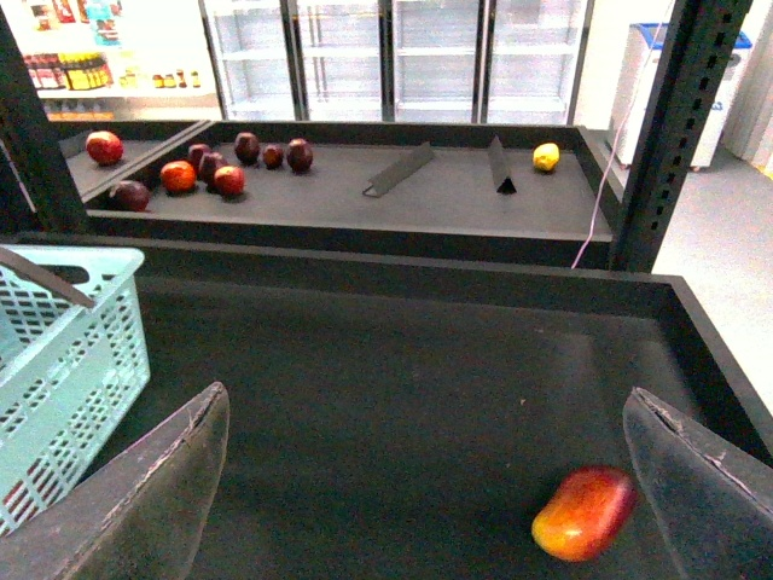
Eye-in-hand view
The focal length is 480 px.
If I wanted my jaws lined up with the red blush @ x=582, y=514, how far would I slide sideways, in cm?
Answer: Best guess: 17.4cm right.
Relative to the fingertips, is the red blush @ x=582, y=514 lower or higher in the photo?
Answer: The red blush @ x=582, y=514 is lower in the photo.
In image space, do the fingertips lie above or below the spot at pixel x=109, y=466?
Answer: In the picture, the fingertips are above the spot at pixel x=109, y=466.
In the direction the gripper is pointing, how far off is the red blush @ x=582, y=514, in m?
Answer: 0.209m forward.
